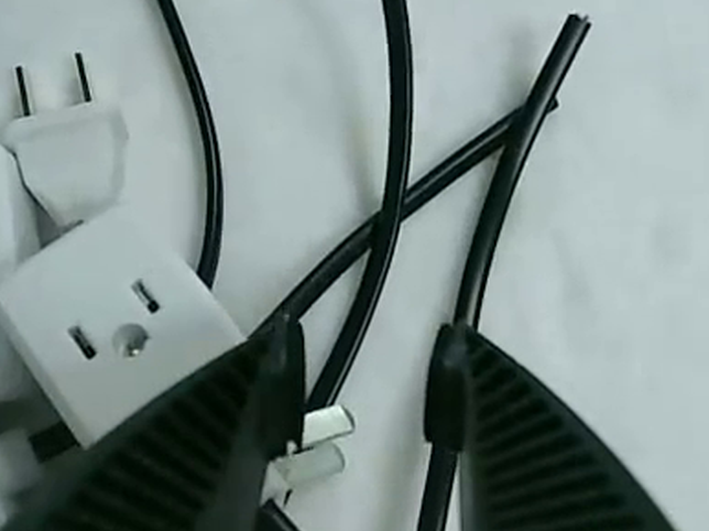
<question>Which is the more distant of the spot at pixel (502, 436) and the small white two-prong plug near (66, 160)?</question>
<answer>The small white two-prong plug near (66, 160).</answer>
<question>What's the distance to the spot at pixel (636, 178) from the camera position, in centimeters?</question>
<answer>~18.5 cm.</answer>
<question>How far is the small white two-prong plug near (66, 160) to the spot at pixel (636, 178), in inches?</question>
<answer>~4.8 in.</answer>
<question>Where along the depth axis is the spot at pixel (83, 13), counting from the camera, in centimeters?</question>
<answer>~18.8 cm.</answer>
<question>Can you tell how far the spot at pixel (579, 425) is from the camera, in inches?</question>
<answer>~4.3 in.</answer>
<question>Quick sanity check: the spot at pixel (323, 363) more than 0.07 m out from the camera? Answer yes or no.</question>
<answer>Yes.</answer>
